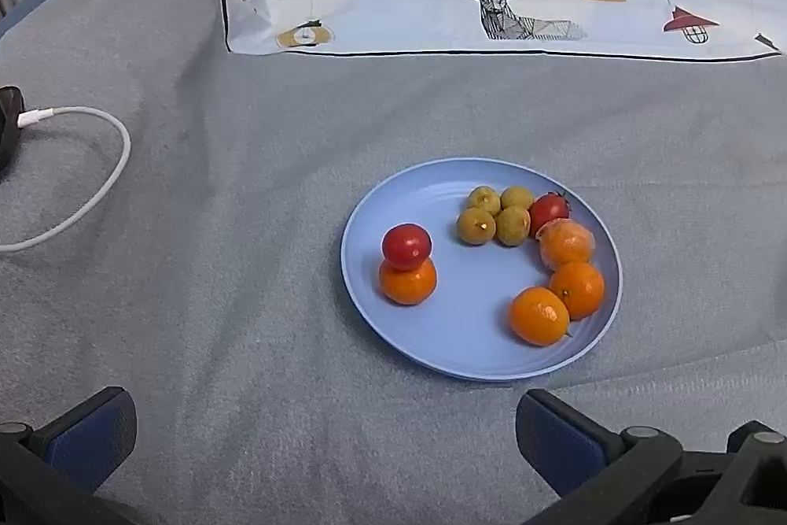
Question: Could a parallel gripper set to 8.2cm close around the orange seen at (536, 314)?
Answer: Yes.

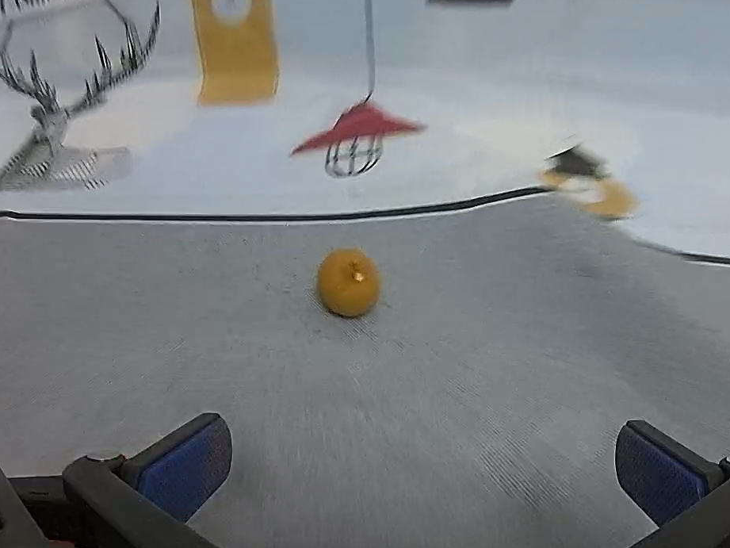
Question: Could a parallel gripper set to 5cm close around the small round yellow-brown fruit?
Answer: Yes.

